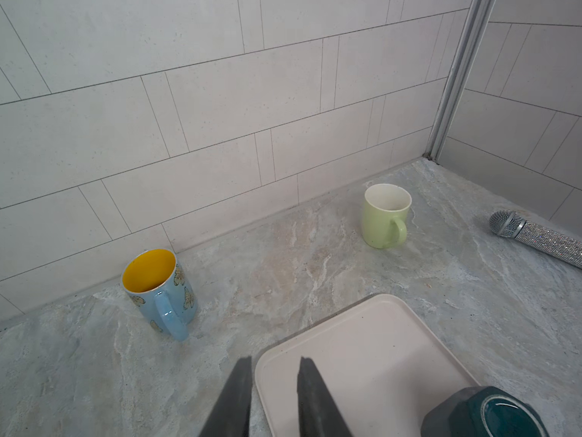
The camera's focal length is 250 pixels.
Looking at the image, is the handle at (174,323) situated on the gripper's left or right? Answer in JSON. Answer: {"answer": "left"}
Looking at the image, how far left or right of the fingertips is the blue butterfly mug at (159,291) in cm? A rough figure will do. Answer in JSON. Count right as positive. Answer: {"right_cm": -16}
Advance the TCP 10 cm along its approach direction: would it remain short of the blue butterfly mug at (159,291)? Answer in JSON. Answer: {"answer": true}
